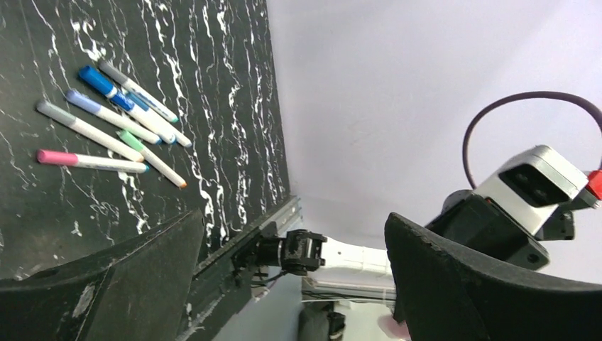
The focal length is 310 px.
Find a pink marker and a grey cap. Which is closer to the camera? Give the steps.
Pink marker: pixel (49, 156), depth: about 28.7 cm
Grey cap: pixel (105, 67), depth: about 34.6 cm
Depths: 28.7 < 34.6
Answer: pink marker
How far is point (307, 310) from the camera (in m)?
0.92
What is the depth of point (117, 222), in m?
0.36
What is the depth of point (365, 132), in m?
0.82
